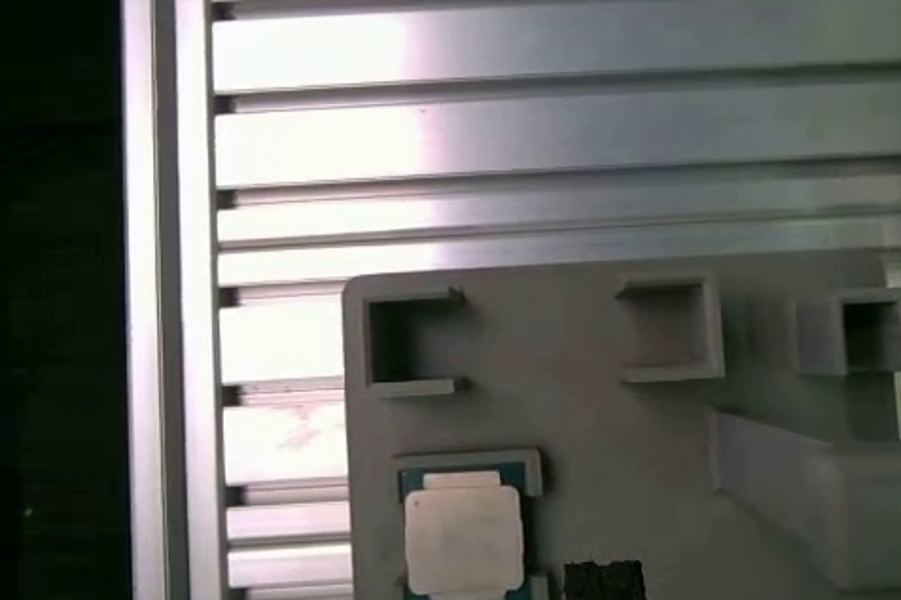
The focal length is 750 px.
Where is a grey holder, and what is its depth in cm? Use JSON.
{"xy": [869, 508], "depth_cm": 15.7}
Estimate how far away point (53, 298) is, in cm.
112.8
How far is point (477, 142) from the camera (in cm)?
30.8
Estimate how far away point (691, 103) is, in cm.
31.1
